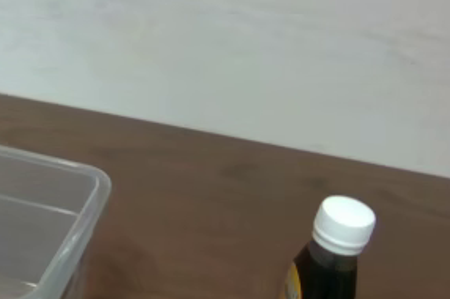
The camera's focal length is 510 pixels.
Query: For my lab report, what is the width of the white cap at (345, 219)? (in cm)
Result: About 2.9 centimetres.
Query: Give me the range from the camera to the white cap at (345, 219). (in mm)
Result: About 270 millimetres.
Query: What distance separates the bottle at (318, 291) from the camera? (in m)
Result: About 0.287 metres.
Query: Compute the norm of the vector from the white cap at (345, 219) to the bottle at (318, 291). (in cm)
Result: About 4.6 centimetres.
